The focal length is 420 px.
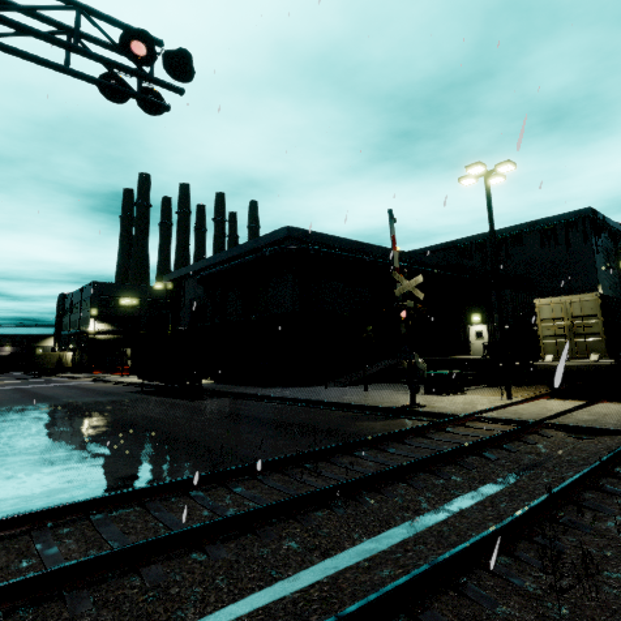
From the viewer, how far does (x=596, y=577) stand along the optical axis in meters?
4.26

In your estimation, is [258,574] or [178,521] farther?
[178,521]

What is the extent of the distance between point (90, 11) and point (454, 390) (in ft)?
60.3

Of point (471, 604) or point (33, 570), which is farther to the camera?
point (33, 570)

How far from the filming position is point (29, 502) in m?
7.66

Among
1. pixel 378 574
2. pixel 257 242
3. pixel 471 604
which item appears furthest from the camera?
pixel 257 242

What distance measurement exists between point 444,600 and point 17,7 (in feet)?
34.5

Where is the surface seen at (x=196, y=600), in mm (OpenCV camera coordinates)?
(-1094, 2801, 4358)

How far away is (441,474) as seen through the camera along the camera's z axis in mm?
7743

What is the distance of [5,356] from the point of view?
77705mm

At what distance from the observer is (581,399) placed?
16.6 metres

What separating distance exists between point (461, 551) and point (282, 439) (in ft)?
27.0

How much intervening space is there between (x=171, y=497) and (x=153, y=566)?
254cm

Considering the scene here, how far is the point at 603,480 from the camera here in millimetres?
7084

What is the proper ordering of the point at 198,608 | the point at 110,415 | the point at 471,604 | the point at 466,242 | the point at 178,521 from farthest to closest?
the point at 466,242
the point at 110,415
the point at 178,521
the point at 198,608
the point at 471,604

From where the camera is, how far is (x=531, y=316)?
34112 mm

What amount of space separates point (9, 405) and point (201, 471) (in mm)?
21581

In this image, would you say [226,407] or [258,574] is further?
[226,407]

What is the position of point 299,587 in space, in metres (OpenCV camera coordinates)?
(-0.10, 2.84, 4.56)

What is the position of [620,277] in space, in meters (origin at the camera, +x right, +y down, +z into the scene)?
(35.84, -3.91, 46.42)

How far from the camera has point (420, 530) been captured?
577 centimetres

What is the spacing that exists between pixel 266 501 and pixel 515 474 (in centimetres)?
473

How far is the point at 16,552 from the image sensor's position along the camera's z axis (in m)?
5.48
